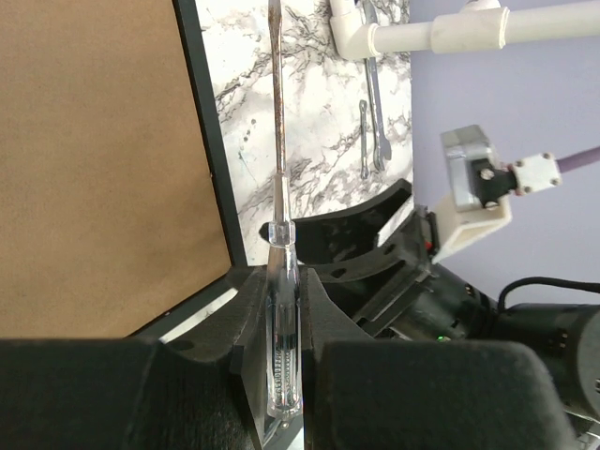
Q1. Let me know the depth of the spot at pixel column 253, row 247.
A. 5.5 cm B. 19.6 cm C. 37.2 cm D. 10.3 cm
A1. C

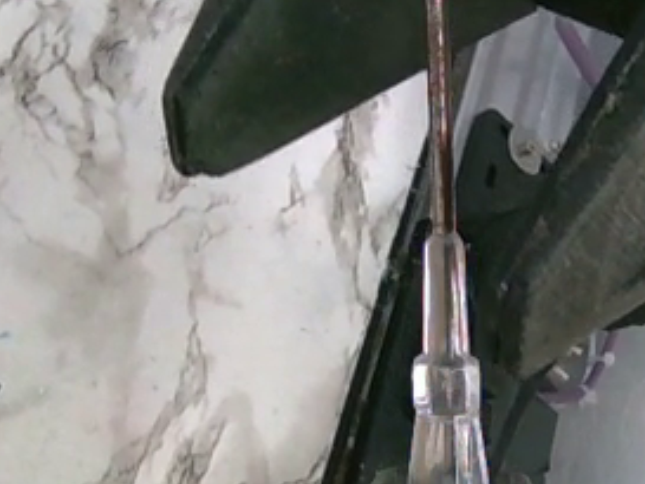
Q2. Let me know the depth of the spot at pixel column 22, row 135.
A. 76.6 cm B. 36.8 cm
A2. B

